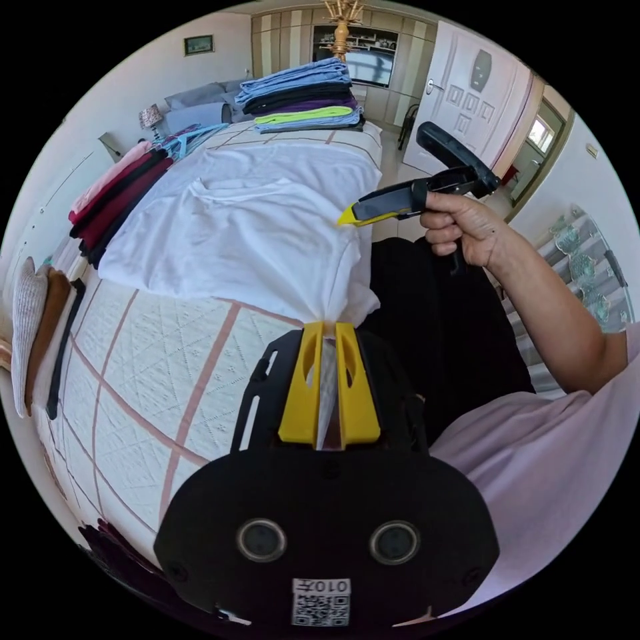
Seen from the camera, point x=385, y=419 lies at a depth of 2.6 inches.
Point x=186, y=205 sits 10.4 inches from the camera.
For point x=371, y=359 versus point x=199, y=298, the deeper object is point x=199, y=298.
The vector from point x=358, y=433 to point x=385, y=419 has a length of 0.5 inches.
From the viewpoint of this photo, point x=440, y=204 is 5.8 inches away.
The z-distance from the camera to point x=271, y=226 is 9.1 inches.
